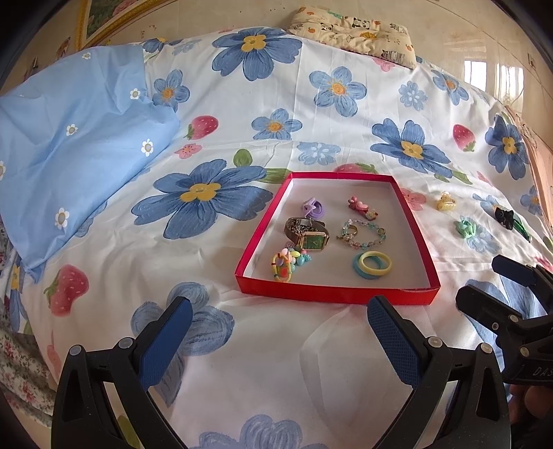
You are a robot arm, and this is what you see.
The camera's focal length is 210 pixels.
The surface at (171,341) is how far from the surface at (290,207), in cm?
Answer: 30.7 centimeters
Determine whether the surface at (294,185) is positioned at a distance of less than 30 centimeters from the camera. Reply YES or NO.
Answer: NO
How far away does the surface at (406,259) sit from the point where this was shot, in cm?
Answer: 23.3 centimeters
